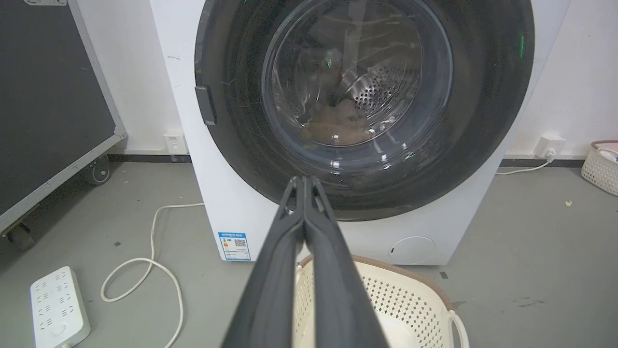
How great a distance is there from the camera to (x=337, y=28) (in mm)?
370

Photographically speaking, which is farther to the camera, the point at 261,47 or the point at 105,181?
the point at 105,181

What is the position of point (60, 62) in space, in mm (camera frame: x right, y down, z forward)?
(-841, -361, 744)

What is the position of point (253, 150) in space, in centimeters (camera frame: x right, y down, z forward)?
(-9.8, -3.4, 42.6)

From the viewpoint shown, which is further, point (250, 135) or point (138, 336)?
point (138, 336)

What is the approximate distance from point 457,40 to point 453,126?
0.428 ft

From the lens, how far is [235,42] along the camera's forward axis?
13.44 inches

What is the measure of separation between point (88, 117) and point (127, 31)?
360mm

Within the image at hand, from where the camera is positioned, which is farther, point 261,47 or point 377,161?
point 377,161

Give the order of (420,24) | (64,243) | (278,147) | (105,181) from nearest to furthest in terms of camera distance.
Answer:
(420,24) < (278,147) < (64,243) < (105,181)

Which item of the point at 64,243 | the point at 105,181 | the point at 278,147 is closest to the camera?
the point at 278,147

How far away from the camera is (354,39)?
379mm

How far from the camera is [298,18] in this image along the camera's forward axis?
354mm

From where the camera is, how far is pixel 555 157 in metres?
1.03

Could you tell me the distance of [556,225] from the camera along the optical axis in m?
0.77

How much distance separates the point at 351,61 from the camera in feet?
1.32

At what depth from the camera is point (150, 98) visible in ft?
3.20

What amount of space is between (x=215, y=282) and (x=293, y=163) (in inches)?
16.37

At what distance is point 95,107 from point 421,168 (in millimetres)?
1179

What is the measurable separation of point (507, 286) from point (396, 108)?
58.2 centimetres

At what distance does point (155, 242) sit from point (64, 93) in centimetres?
61.2

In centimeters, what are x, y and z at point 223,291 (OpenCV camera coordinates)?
(-21.7, 31.7, 60.0)

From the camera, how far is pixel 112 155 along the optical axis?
3.700ft
